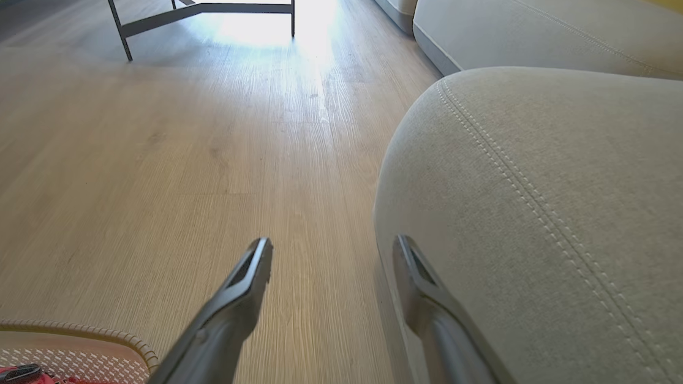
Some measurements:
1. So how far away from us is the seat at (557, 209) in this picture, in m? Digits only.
0.182
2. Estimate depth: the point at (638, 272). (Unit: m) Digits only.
0.147
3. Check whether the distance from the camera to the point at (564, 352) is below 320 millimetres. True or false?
True
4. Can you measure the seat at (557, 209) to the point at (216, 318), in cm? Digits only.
19.1
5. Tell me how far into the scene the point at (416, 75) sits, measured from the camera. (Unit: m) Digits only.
1.199
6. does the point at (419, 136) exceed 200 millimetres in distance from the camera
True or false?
True
